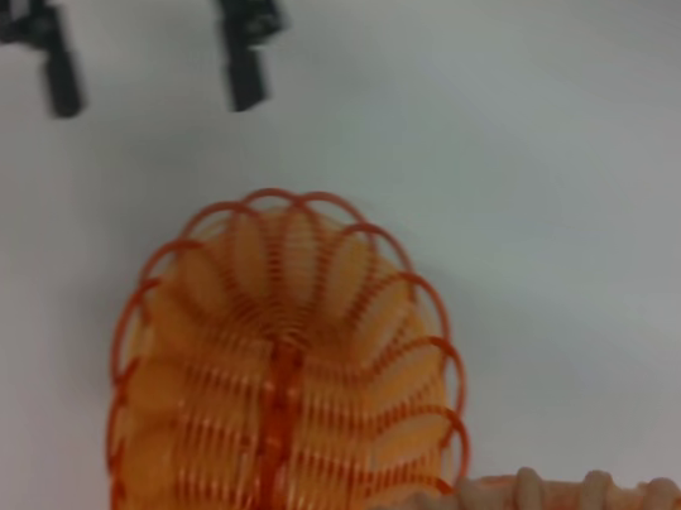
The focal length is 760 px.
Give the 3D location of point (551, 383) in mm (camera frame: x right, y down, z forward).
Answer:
(98, 60, 355)

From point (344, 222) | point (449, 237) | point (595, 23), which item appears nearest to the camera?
point (344, 222)

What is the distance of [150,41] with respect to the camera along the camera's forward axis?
0.396 metres

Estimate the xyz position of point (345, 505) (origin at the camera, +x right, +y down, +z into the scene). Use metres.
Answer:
(0.002, 0.092, 0.278)

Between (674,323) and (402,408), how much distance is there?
0.181 m

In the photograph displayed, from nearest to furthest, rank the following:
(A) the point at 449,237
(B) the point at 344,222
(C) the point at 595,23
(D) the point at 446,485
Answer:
(D) the point at 446,485 → (B) the point at 344,222 → (A) the point at 449,237 → (C) the point at 595,23

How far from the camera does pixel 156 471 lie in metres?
0.258

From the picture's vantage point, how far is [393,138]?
408 millimetres

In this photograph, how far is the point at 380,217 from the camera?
1.239 feet

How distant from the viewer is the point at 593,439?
34.5cm

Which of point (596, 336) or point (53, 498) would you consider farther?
point (596, 336)

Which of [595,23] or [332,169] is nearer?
[332,169]

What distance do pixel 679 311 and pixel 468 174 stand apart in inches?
5.14

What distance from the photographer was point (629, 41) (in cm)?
51.5

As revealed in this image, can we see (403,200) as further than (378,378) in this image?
Yes

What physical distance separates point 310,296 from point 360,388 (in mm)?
45

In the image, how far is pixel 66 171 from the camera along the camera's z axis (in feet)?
1.121

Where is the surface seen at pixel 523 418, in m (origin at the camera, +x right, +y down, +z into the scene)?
(0.082, 0.073, 0.340)

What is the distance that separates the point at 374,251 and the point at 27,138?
16.4 cm

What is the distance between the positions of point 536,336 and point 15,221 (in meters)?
0.239

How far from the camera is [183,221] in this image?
0.344m

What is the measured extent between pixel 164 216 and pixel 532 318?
0.180m

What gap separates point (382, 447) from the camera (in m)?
0.288
